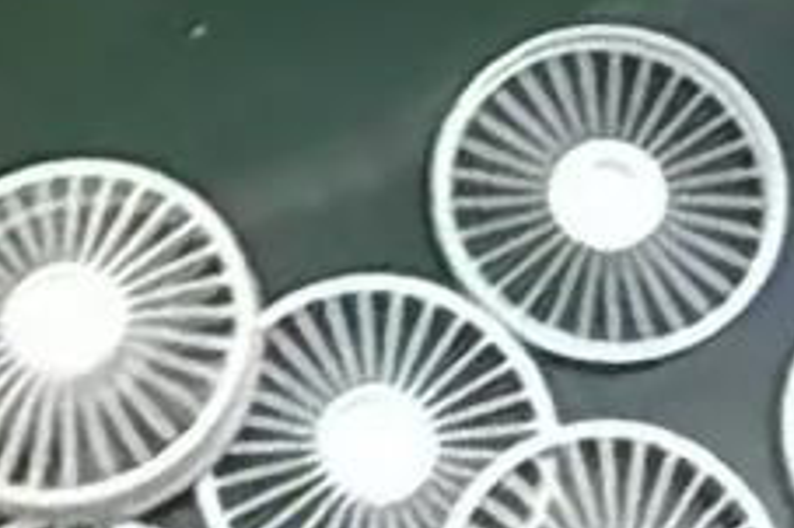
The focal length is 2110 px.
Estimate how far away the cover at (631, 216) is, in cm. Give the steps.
Opposite edges: (427, 194), (790, 196)
Real size ≈ 9.4 cm
Size in pixels = √((790 - 427)² + (196 - 194)²) = 363 px
Depth = focal length × real size / size in pixels = 2110 × 9.4 / 363 = 54.6 cm
